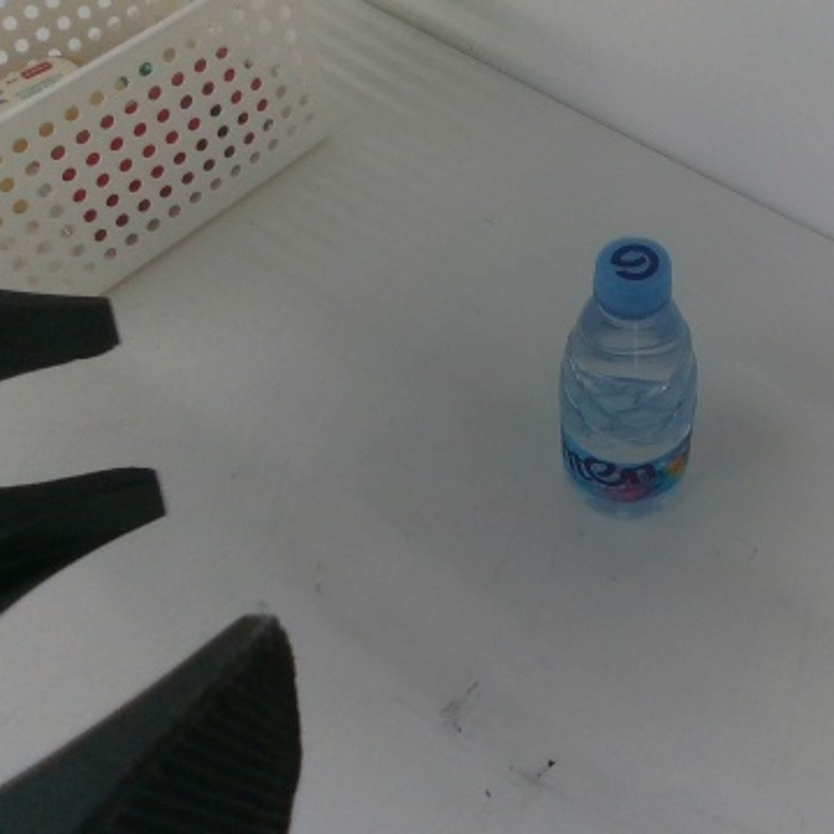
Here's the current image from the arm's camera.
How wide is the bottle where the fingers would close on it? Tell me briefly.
Just about 6.1 cm.
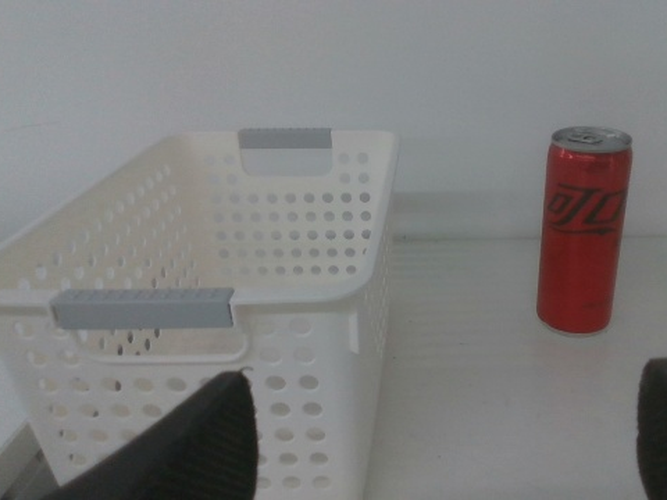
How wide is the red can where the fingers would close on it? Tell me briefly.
Just about 5.4 cm.
